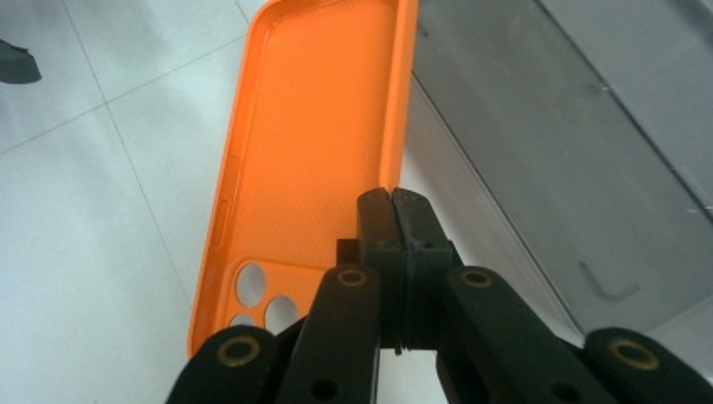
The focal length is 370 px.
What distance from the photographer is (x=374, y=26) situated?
0.124 meters

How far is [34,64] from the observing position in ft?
0.476

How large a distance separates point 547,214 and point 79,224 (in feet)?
0.783

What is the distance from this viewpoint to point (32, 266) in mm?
185

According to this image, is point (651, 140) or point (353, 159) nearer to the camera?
point (353, 159)

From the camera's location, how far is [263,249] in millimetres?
128

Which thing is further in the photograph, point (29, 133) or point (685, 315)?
point (29, 133)

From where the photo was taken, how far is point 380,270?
75 mm

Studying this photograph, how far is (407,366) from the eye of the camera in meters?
0.168

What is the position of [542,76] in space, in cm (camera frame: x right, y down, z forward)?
(10.1, -6.8, 19.7)

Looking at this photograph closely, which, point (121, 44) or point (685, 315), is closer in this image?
point (685, 315)

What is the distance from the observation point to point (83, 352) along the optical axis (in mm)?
174

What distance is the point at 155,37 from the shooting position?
0.701 feet

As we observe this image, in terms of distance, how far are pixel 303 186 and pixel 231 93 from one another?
10.8cm

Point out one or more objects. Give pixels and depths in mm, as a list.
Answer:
- orange phone case (311, 159): 128 mm

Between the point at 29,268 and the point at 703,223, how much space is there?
33.6 centimetres

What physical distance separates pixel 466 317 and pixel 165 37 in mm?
232

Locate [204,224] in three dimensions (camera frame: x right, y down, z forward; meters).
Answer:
(-0.078, 0.012, 0.187)
